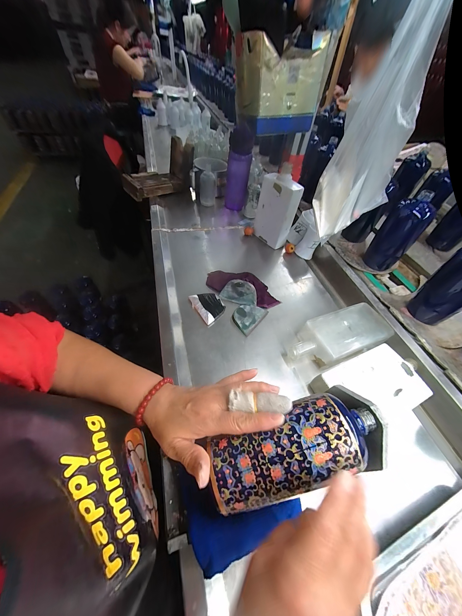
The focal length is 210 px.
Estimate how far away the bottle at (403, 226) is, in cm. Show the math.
Opposite edges: (432, 192), (368, 267)
Actual size ≈ 24.8 cm
Apparent size = √((432 - 368)² + (267 - 192)²) = 99 px
Depth = focal length · actual size / apparent size = 210 · 24.8 / 99 = 52.6 cm
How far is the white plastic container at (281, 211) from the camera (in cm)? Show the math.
Opposite edges: (290, 164), (264, 242)
Actual size ≈ 23.5 cm
Apparent size = √((290 - 264)² + (242 - 164)²) = 82 px
Depth = focal length · actual size / apparent size = 210 · 23.5 / 82 = 60.2 cm
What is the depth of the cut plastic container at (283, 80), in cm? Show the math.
Opposite edges: (259, 30), (259, 136)
Actual size ≈ 22.3 cm
Apparent size = 136 - 30 = 106 px
Depth = focal length · actual size / apparent size = 210 · 22.3 / 106 = 44.2 cm
